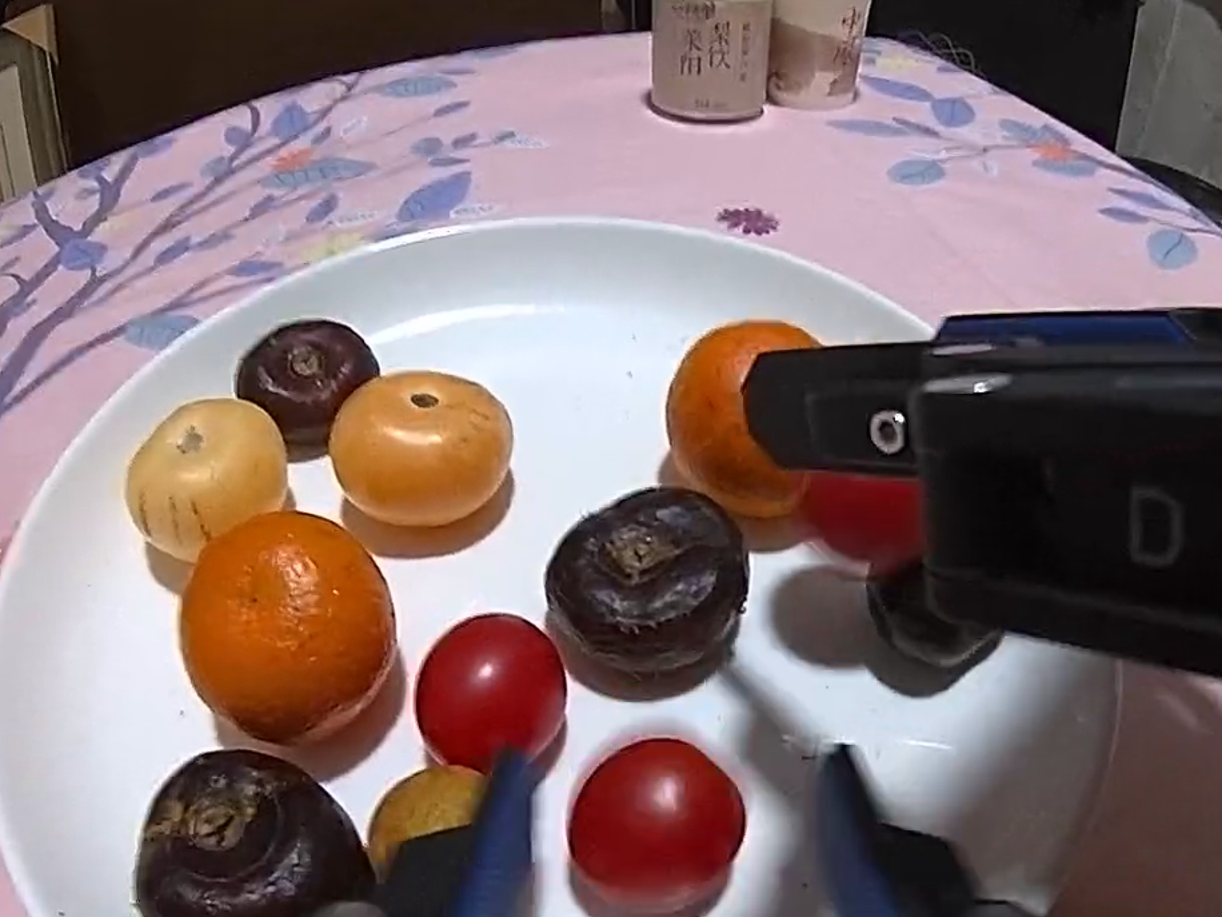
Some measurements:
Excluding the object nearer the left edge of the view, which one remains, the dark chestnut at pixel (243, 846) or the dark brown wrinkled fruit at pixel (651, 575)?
the dark brown wrinkled fruit

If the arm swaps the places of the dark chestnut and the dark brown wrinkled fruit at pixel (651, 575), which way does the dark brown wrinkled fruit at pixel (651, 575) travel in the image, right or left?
left

